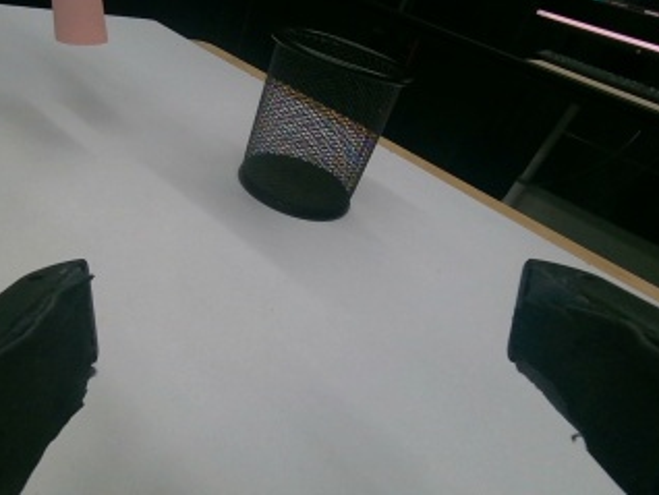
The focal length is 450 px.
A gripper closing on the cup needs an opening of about 0.08 m.
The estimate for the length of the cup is 0.13 m.
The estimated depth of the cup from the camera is 0.26 m.
